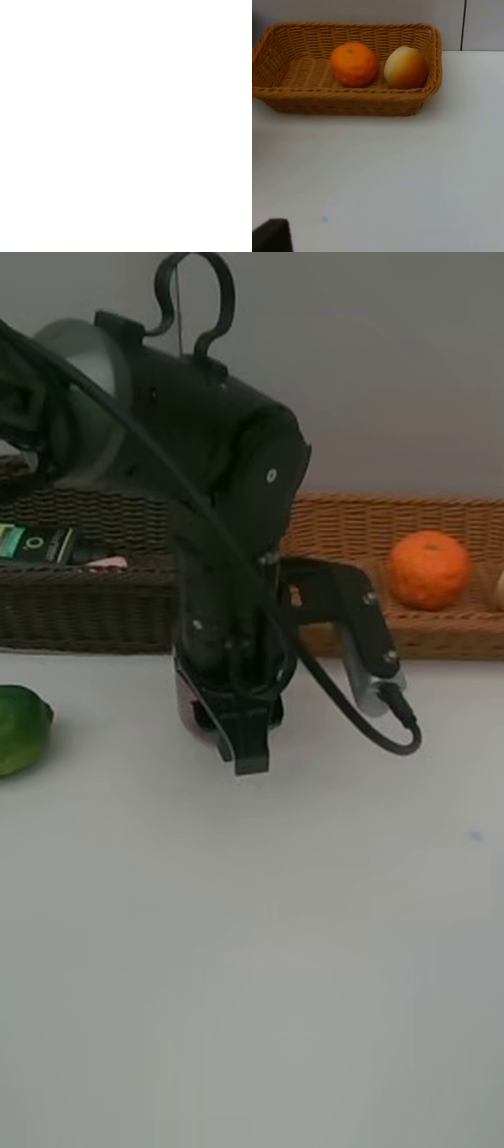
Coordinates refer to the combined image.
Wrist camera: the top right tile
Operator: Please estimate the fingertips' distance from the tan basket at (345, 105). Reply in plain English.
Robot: Straight-line range from the fingertips to the tan basket at (345, 105): 0.431m.
